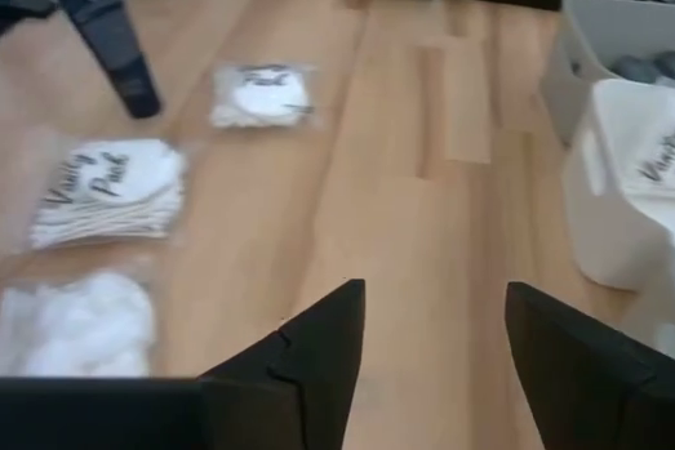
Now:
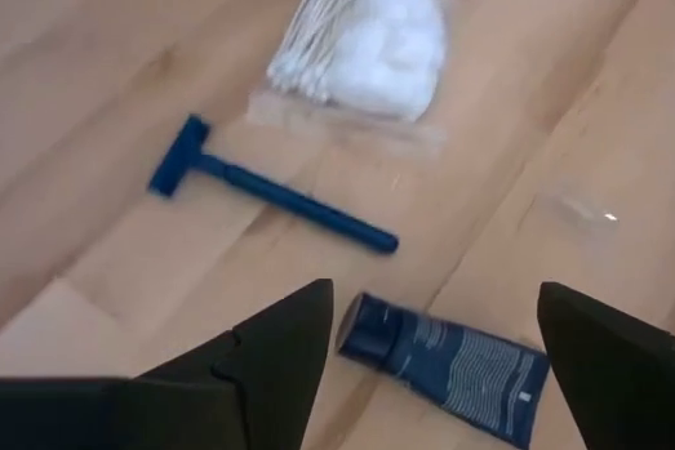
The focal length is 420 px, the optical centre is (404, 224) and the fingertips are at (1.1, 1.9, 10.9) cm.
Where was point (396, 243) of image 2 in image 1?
out of view
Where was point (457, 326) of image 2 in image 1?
out of view
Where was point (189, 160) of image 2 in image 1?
out of view
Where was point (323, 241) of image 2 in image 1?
out of view
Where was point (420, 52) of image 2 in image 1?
[117, 340]
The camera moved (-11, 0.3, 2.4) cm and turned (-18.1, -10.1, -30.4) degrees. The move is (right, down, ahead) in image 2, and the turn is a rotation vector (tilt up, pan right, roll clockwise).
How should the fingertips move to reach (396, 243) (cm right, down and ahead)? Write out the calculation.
In image 1: out of view, so can't triangulate
Depth by eye ≈ 20.0 cm
Right of the camera = (x − centre x) × depth / focal length = (396 − 404) × 20.0 / 420 = -0.4 cm
Down from the camera = (y − centre y) × depth / focal length = (243 − 224) × 20.0 / 420 = 0.9 cm
From the fingertips = (right, down, depth) − fingertips = (-0.4, 0.9, 20.0) − (1.1, 1.9, 10.9) = (-1.5, -1.0, 9.1) cm
Between the fingers? no
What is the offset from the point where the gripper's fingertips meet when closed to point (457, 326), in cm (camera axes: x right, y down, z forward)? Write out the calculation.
In image 1: out of view, so can't triangulate
Depth by eye ≈ 18.5 cm
Right of the camera = (x − centre x) × depth / focal length = (457 − 404) × 18.5 / 420 = 2.3 cm
Down from the camera = (y − centre y) × depth / focal length = (326 − 224) × 18.5 / 420 = 4.5 cm
From the fingertips = (right, down, depth) − fingertips = (2.3, 4.5, 18.5) − (1.1, 1.9, 10.9) = (1.2, 2.6, 7.6) cm
Between the fingers? no
